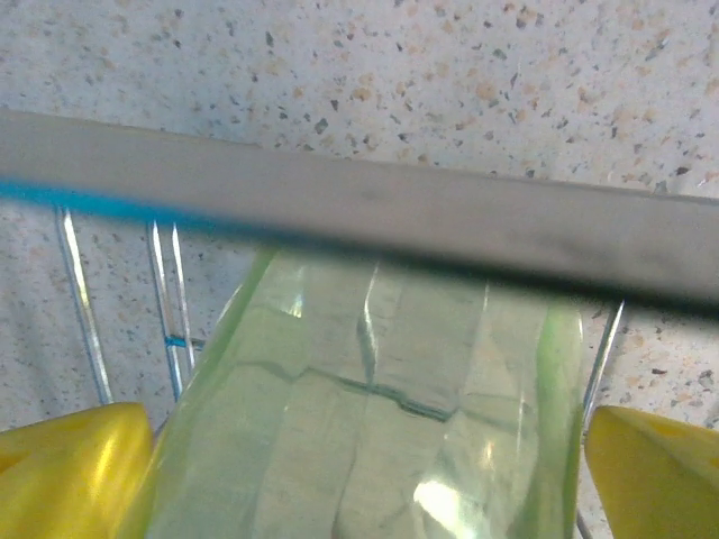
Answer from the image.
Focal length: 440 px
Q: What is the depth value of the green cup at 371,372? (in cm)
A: 14.3 cm.
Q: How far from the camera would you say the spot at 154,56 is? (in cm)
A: 13.9 cm.
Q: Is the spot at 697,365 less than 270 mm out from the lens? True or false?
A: True.
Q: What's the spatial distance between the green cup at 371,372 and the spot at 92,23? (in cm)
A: 14.6 cm.
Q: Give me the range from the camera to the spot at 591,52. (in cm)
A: 10.4 cm.
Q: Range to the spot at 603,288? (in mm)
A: 123 mm.
